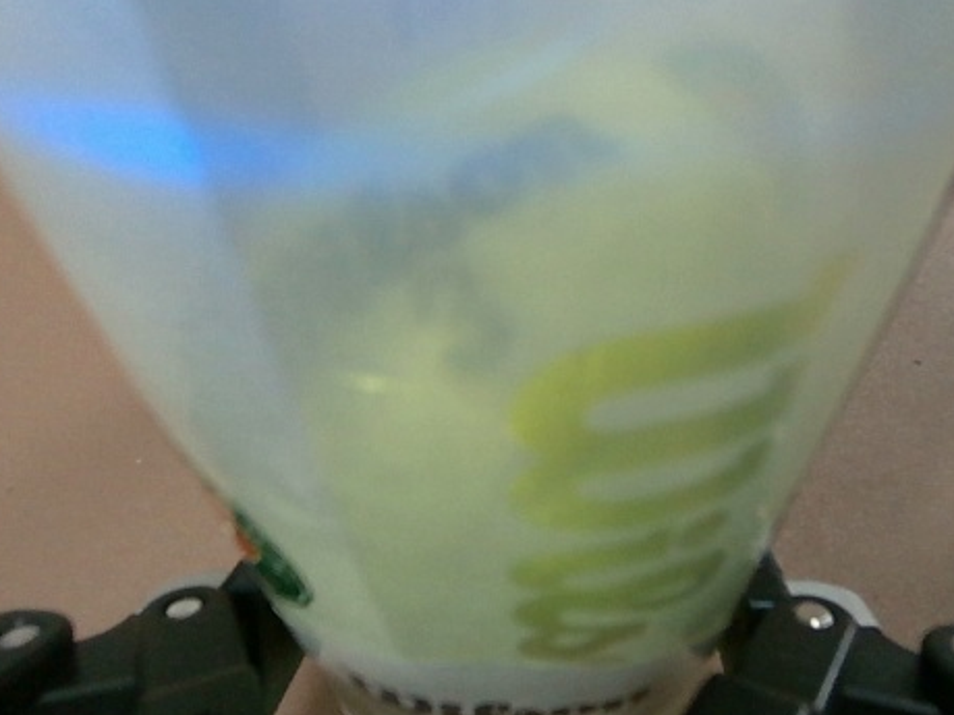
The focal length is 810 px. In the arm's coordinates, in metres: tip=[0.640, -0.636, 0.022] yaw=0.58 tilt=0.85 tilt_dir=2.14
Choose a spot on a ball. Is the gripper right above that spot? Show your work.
Ball: at (587, 450)
Where the gripper would land: (522, 557)
Gap right in the image ≈ 0.013 m
Gap up in the image ≈ -0.007 m, after correcting for the viewing angle (in raw pixels, the point is above the landing spot)
Image right, in the arm's axes = (cos(yaw), sin(yaw)) = (cos(0.58), sin(0.58)) = (0.836, 0.548)
Image up, in the arm's axes = (-sin(yaw), cos(yaw)) = (-0.548, 0.836)
Move = gap right × image right + gap up × image up = 0.013 × (0.836, 0.548) + (-0.007) × (-0.548, 0.836) = (0.015, 0.001) m
Target = tip + move = (0.640, -0.636) + (0.015, 0.001) = (0.655, -0.635) m
Length of the move = √(0.015² + 0.001²) = 0.015 m
Lined up (within 0.02 m)? 0.015 < 0.02, so yes
